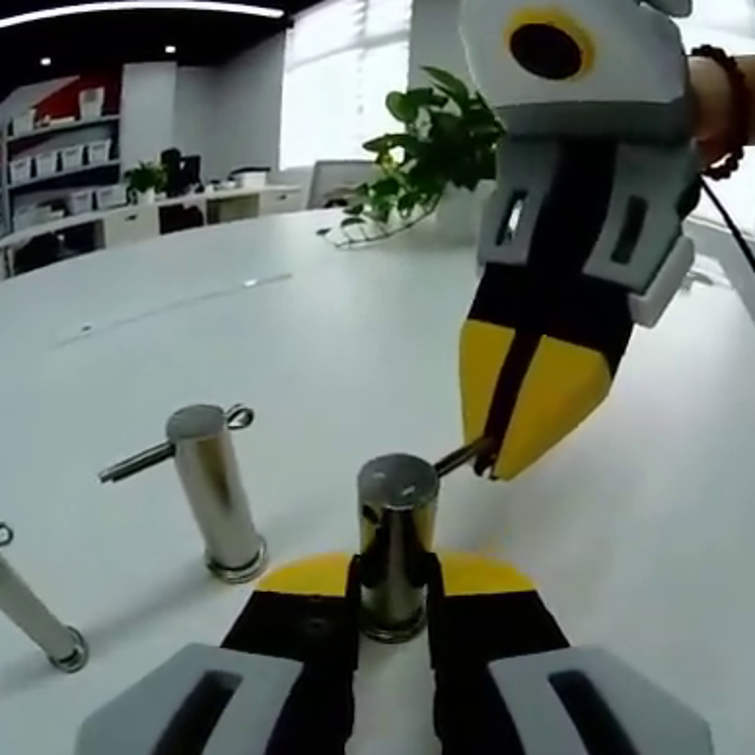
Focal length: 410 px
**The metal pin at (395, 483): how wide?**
18 millimetres

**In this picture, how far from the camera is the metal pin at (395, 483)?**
95 millimetres

